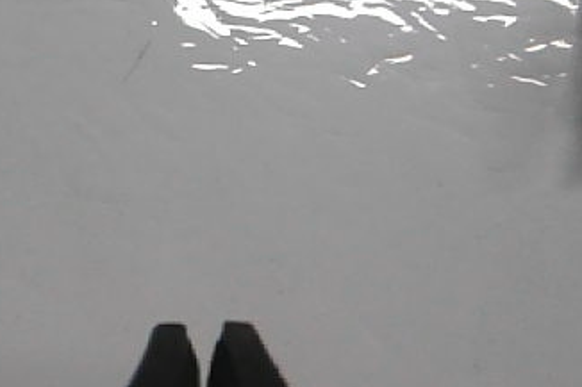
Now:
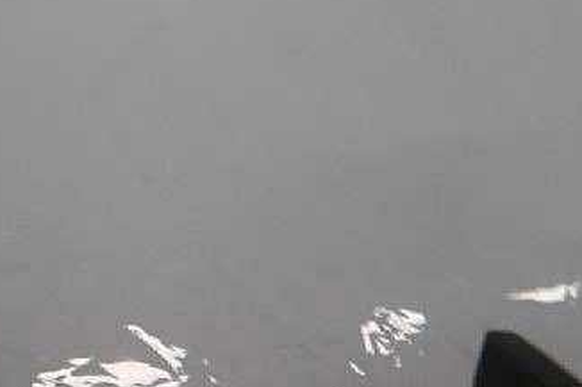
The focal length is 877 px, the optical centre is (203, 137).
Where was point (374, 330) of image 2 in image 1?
out of view
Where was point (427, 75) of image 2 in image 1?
out of view
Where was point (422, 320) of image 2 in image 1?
out of view
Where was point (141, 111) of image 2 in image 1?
out of view
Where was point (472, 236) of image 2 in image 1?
out of view
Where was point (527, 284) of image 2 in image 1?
out of view
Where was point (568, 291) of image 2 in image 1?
out of view
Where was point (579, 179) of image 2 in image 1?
out of view
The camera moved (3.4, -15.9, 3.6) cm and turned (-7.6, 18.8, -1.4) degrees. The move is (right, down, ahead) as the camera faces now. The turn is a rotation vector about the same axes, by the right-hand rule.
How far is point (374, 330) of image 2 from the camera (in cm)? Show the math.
Same point in image 1: out of view, so can't triangulate
Depth ≈ 31.1 cm
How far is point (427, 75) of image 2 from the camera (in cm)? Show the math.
Same point in image 1: out of view, so can't triangulate
Depth ≈ 33.9 cm
